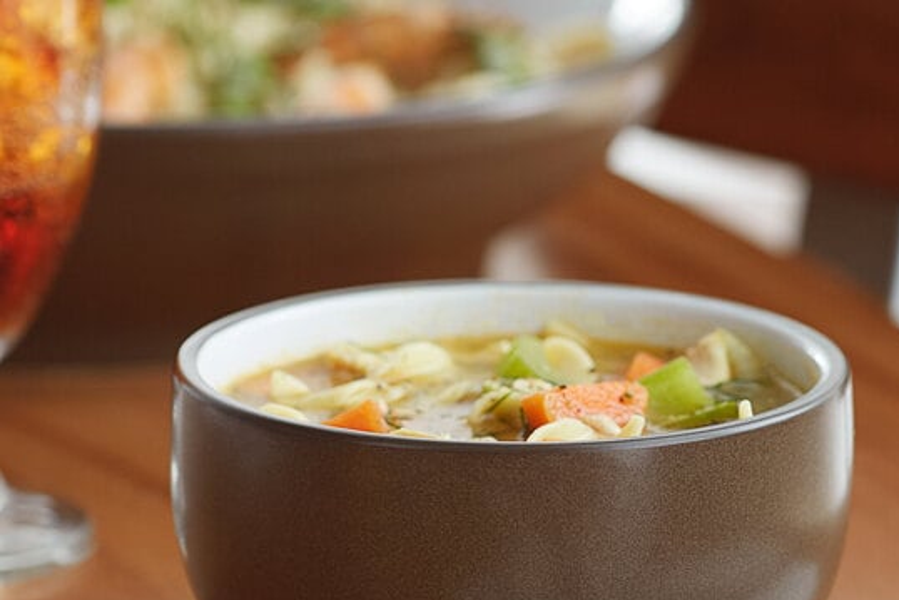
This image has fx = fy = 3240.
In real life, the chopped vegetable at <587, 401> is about 22 mm long.
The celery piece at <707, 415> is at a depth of 571 mm.
